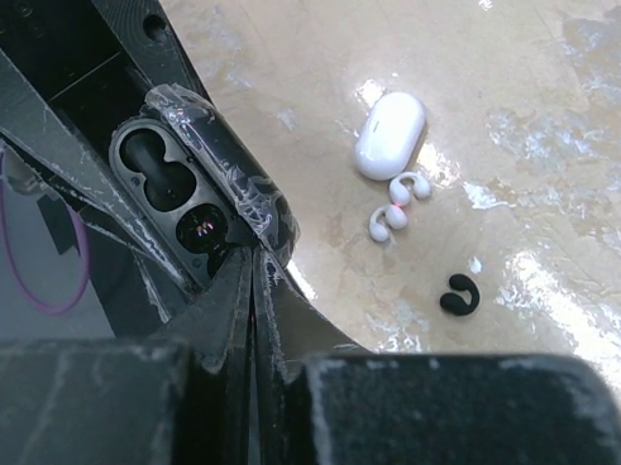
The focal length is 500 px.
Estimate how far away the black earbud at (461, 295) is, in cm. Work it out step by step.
Physical size ~ 2.6 cm
Endpoints: (453, 313), (470, 278)
Apparent size = sqrt((470 - 453)**2 + (313 - 278)**2) = 39 px
Distance = focal length * physical size / apparent size = 500 * 2.6 / 39 = 33.3 cm
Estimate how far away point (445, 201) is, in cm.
34.6
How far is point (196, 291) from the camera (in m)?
0.160
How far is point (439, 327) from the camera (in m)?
0.326
